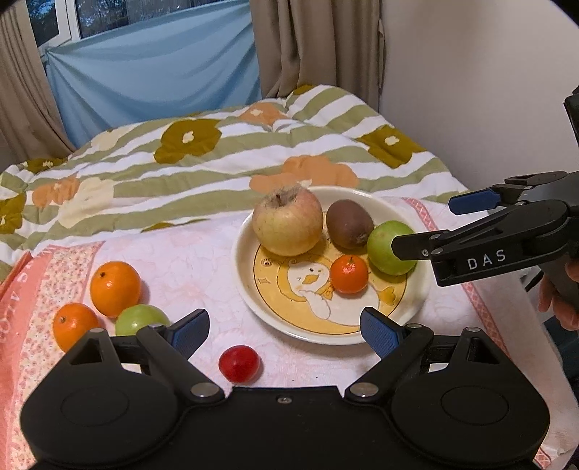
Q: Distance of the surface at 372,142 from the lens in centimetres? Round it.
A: 83
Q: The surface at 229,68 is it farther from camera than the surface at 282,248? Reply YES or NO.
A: YES
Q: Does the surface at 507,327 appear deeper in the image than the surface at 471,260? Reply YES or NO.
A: YES
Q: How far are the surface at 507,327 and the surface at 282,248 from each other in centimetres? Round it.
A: 26
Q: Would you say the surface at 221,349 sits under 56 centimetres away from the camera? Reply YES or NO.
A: YES
